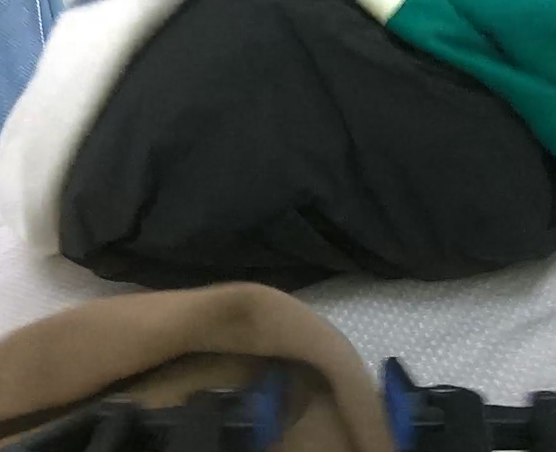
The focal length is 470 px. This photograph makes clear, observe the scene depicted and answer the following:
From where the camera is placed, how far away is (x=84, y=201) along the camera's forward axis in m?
0.218

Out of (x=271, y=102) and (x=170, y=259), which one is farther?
(x=170, y=259)

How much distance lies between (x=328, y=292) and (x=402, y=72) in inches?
4.45

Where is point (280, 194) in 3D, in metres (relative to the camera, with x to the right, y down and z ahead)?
(0.001, -0.014, 0.203)

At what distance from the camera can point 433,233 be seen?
20.6 centimetres

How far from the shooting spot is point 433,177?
0.191 metres

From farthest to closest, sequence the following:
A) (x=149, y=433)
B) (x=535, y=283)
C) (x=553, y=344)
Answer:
1. (x=535, y=283)
2. (x=553, y=344)
3. (x=149, y=433)

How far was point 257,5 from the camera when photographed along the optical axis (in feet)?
0.614

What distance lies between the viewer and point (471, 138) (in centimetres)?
18.1

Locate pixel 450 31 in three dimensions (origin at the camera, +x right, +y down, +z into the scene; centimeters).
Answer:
(6.8, -8.1, 17.2)

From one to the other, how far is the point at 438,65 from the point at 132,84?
13.1 centimetres

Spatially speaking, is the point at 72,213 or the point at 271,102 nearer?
the point at 271,102

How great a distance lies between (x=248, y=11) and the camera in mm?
188

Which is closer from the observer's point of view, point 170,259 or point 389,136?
point 389,136

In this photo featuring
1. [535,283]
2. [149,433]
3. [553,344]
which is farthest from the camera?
[535,283]

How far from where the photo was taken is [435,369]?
0.184m

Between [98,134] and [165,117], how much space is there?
3.8 cm

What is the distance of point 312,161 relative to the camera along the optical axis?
0.640 feet

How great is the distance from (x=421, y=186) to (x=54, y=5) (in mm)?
1783

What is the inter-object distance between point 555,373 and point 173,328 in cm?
15.5

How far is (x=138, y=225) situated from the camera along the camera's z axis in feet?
0.727

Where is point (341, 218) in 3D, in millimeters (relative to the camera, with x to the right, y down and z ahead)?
(28, -3, 207)

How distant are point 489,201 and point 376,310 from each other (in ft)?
0.241
